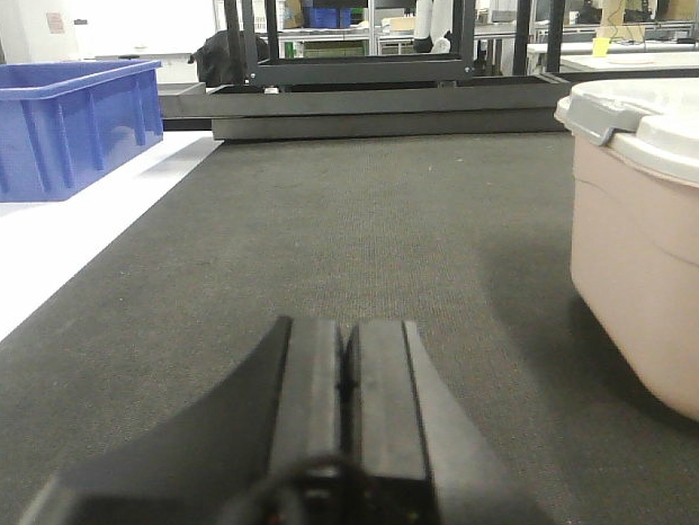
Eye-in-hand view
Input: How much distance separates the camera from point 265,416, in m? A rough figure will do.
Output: I'd say 0.08 m.
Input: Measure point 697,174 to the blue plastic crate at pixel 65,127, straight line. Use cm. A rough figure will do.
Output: Estimated: 76 cm.
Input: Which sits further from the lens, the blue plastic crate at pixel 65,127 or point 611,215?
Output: It's the blue plastic crate at pixel 65,127.
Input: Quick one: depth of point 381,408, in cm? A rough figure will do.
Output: Depth: 8 cm.
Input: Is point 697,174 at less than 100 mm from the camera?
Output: No
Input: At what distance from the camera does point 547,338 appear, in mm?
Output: It's roughly 392 mm from the lens.
